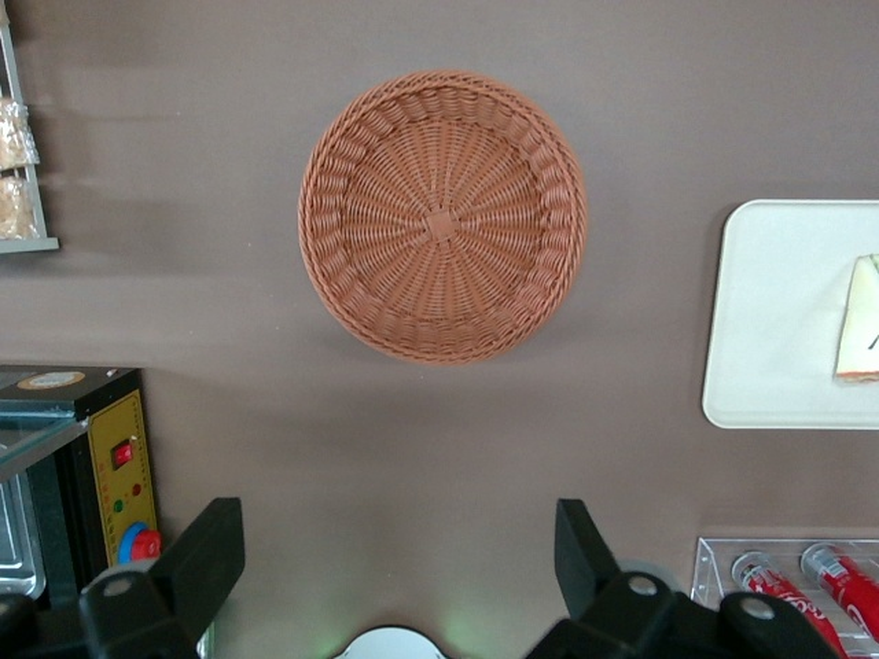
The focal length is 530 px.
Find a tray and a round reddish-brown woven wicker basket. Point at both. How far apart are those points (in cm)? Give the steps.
Tray: pixel (789, 253), depth ≈ 59.0 cm
Round reddish-brown woven wicker basket: pixel (444, 195), depth ≈ 58.2 cm
Difference in the image plane ≈ 38.9 cm
Depth difference = 59.0 - 58.2 = 0.8 cm
Straight-line distance = √(difference in the image plane² + depth difference²) = √(38.9² + 0.8²) = 38.9 cm
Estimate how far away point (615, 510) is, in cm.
67.2
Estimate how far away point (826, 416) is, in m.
0.635
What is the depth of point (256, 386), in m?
0.641
